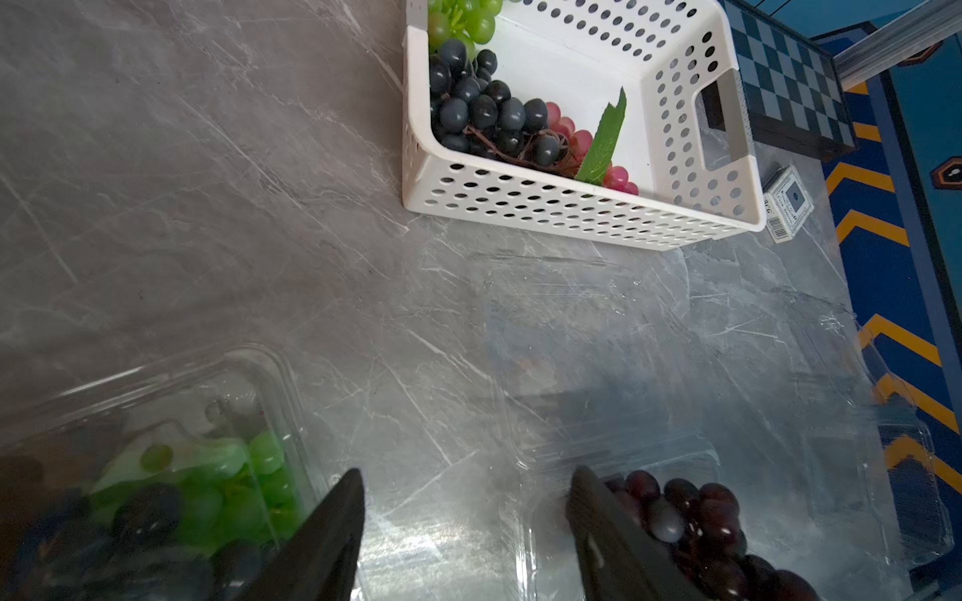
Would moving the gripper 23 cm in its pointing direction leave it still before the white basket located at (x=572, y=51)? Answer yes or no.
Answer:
yes
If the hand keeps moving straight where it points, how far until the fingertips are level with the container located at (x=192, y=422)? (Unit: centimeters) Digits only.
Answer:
6.3
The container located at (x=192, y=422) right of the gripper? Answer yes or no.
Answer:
no
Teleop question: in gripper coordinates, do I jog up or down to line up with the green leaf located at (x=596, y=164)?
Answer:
up
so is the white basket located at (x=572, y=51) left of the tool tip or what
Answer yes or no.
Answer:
no
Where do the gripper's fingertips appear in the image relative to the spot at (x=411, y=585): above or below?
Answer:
above
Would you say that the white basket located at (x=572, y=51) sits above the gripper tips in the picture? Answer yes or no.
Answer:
yes
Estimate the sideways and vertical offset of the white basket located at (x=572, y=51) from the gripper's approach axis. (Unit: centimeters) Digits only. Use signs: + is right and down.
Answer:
[10.2, -14.0]
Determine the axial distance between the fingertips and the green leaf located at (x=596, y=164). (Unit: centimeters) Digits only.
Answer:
17.4
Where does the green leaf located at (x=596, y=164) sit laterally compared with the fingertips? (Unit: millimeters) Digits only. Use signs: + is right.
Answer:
84
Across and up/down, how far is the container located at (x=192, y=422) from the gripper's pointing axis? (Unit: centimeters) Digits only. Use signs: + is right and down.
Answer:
[-14.1, 4.3]
